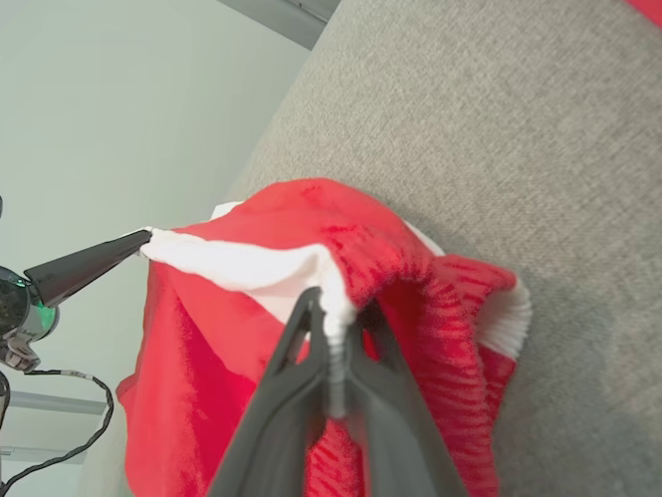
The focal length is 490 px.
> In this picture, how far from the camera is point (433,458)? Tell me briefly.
The range from the camera to point (433,458) is 62 mm.
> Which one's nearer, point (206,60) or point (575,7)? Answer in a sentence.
Looking at point (206,60) and point (575,7), what sits nearer the lens is point (575,7).
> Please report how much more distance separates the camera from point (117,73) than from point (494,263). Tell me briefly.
The extra depth of point (117,73) over point (494,263) is 454 mm.
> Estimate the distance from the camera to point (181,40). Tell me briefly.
The scene depth at point (181,40) is 567 mm.
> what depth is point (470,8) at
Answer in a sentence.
Seen from the camera, point (470,8) lies at a depth of 157 mm.
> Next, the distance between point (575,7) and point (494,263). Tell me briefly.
Between point (575,7) and point (494,263), the distance is 66 mm.
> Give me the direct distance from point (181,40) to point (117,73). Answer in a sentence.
Measured in 3D, the distance from point (181,40) to point (117,73) is 88 mm.
